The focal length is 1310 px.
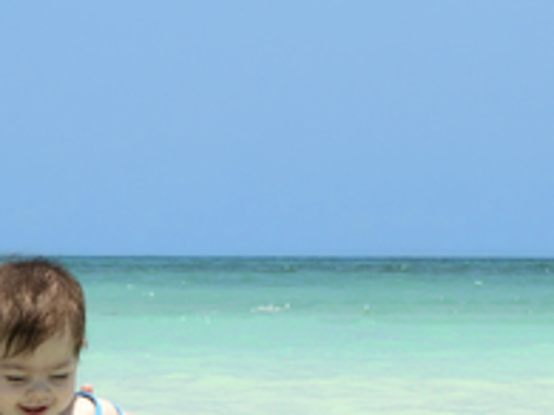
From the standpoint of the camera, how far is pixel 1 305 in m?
3.16

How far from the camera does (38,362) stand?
10.5 ft

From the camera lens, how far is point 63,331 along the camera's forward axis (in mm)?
3188

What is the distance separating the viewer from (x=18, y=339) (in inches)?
125

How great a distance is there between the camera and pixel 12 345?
3.17 metres

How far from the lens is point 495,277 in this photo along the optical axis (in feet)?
133

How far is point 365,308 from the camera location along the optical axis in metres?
21.1

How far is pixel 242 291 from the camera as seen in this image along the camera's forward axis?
2815 centimetres

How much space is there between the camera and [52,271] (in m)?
3.27
